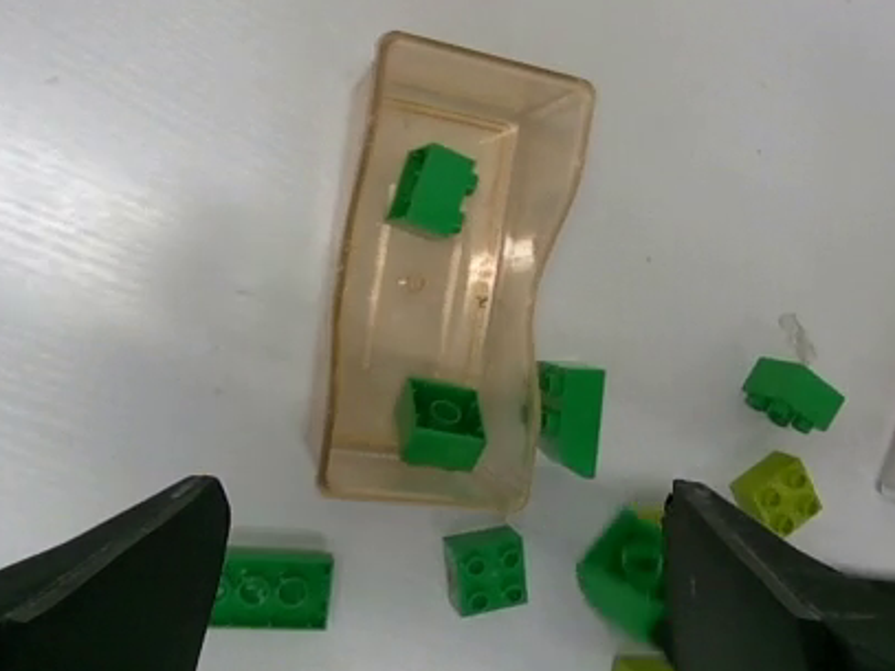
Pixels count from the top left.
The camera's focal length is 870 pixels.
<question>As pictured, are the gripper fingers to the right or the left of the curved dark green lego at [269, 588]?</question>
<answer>Right.</answer>
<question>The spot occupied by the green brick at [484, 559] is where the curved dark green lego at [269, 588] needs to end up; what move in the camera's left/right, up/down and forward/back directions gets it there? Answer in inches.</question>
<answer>Right 3.5in, up 0.4in, forward 0.6in.</answer>
